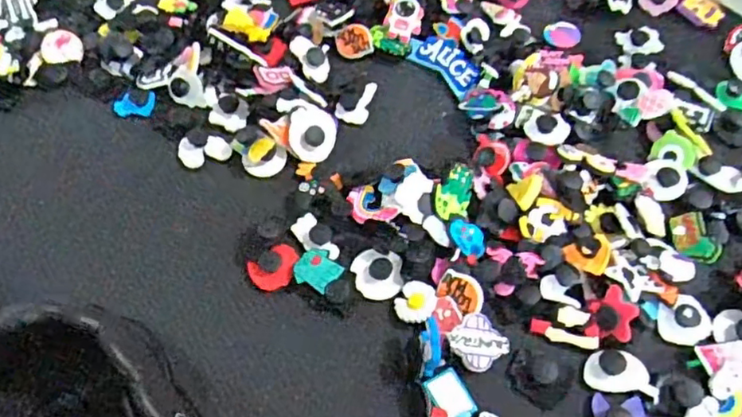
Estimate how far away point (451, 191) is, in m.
0.306
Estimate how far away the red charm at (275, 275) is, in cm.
30.4
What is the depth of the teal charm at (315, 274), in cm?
30.0
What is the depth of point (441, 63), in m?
0.370
